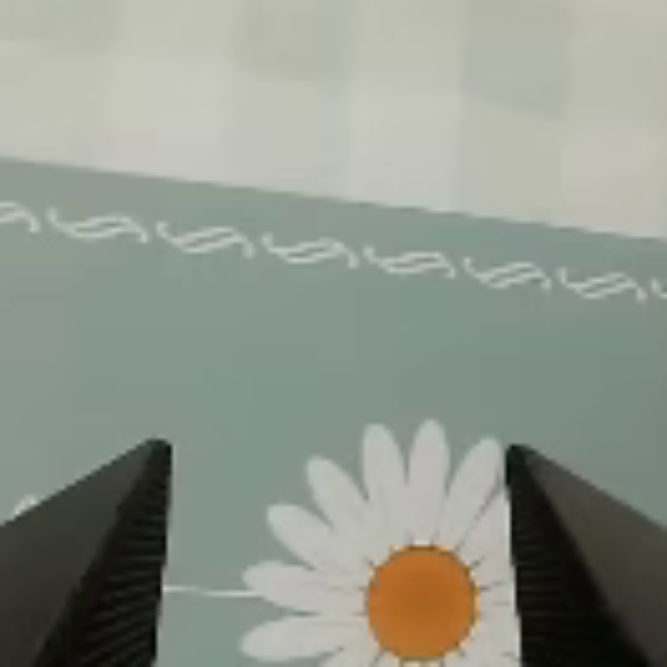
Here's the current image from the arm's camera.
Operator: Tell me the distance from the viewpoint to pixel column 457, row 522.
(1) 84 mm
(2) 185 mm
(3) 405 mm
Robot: (3)
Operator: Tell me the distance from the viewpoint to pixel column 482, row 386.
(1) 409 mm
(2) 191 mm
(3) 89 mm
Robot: (1)
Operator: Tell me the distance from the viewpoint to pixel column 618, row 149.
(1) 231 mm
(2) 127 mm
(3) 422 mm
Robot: (3)
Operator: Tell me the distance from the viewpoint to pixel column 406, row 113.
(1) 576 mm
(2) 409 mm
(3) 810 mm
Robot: (2)
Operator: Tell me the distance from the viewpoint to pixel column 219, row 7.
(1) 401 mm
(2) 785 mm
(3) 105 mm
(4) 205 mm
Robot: (1)
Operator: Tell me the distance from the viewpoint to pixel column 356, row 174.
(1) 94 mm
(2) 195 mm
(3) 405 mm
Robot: (3)
